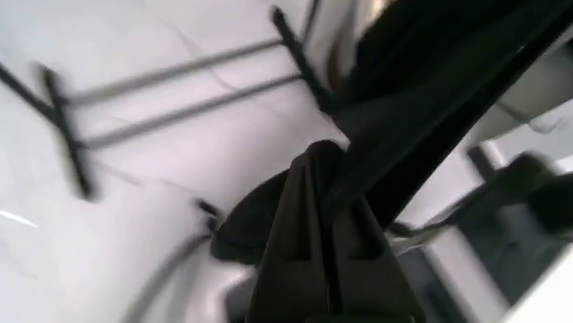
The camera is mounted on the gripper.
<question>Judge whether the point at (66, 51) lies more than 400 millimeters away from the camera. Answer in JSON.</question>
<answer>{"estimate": true}</answer>
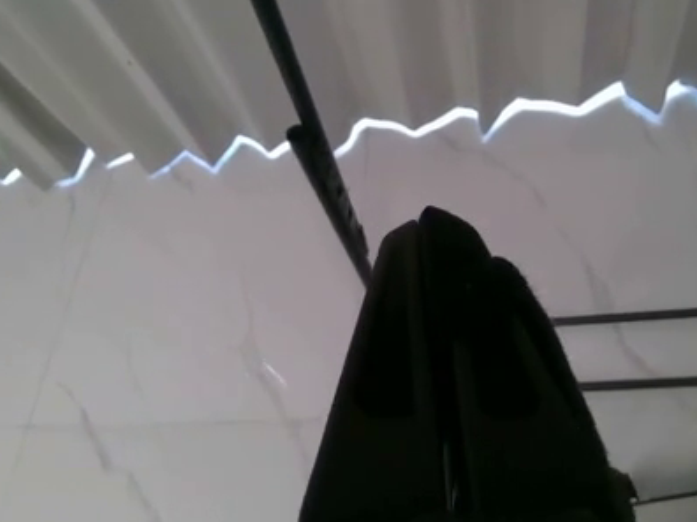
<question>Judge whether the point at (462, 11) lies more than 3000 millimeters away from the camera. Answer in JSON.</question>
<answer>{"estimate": false}</answer>
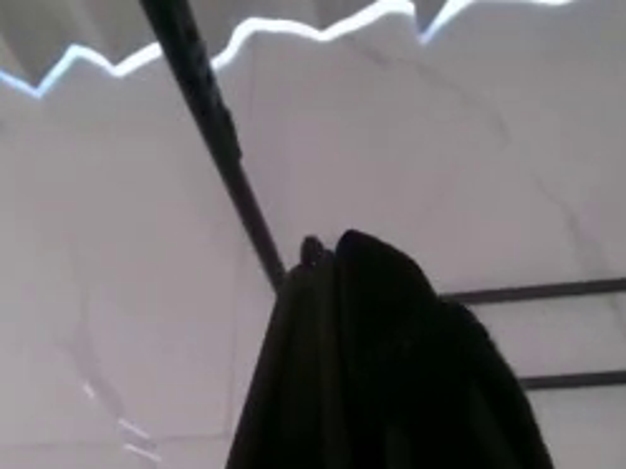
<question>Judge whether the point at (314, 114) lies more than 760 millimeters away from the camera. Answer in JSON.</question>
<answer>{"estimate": true}</answer>
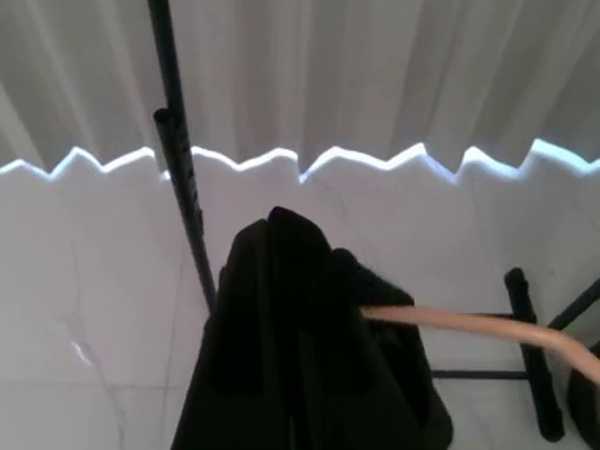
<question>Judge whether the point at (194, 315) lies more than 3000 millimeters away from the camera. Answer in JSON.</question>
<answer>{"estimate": false}</answer>
